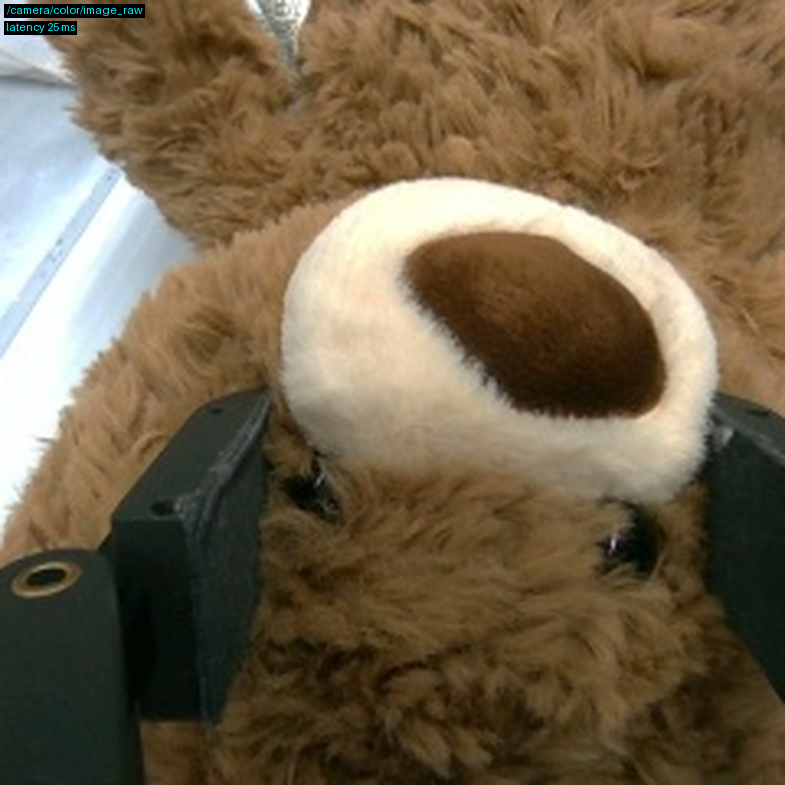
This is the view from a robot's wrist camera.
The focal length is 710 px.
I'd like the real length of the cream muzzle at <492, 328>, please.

5.5 centimetres

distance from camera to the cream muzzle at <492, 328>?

8.3 centimetres

